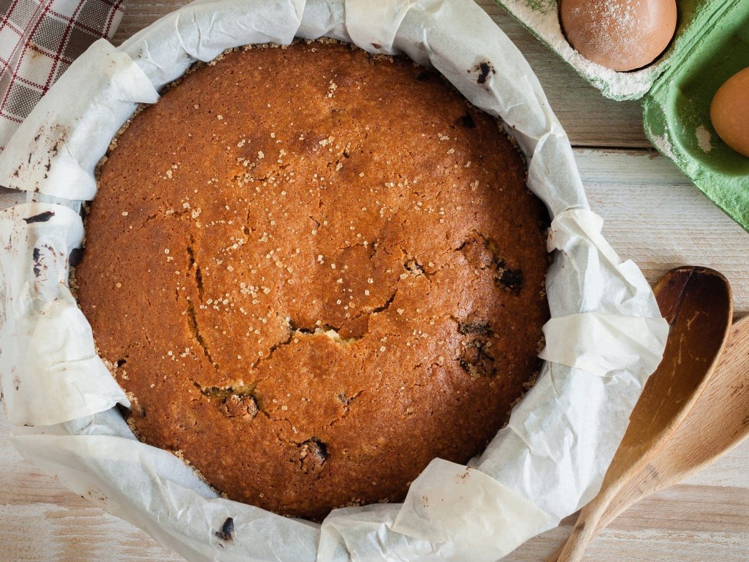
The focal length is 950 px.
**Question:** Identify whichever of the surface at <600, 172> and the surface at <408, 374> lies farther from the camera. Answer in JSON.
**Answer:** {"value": "surface at <600, 172>"}

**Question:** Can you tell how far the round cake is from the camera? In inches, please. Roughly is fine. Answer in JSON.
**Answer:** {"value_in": 15}

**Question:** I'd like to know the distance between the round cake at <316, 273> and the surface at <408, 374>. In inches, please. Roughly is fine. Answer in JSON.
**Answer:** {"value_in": 2}

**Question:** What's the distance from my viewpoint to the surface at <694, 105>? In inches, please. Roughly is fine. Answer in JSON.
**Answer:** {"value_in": 17}

